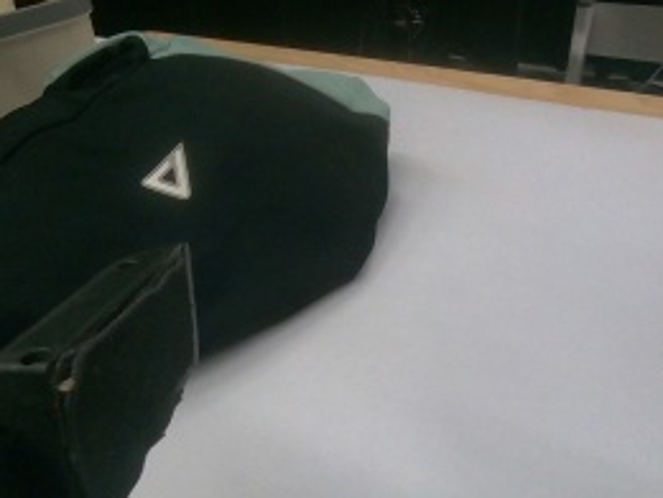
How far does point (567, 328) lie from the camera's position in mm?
236

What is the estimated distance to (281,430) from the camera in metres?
0.211

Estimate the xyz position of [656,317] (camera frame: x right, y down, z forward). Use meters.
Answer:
(0.144, 0.031, 0.234)

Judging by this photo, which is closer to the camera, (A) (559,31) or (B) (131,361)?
(B) (131,361)

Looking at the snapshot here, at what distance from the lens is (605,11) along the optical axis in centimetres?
149.9

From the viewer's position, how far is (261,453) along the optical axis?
20.4 cm

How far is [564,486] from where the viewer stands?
0.590ft

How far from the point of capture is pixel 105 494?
0.234ft

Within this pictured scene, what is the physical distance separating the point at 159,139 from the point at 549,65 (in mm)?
1841

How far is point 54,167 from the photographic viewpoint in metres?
0.238

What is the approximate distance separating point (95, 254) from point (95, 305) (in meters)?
0.156

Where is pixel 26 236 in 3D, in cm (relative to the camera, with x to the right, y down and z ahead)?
(-11.5, -0.5, 21.9)

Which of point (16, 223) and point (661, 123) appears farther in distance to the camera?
point (661, 123)

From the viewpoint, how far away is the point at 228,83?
0.263m

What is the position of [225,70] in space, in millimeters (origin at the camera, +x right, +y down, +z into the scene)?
(-50, -85, 268)

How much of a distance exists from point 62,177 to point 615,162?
1.032 feet

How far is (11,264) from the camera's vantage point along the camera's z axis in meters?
0.211

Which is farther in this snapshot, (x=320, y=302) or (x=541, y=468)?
(x=320, y=302)

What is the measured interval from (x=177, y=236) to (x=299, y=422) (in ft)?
0.292

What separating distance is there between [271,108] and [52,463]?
216mm

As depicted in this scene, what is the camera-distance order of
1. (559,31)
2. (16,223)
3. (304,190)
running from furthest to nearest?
(559,31) > (304,190) > (16,223)

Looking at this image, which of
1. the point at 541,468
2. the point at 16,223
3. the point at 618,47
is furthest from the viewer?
the point at 618,47

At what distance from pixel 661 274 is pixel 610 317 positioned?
44 millimetres
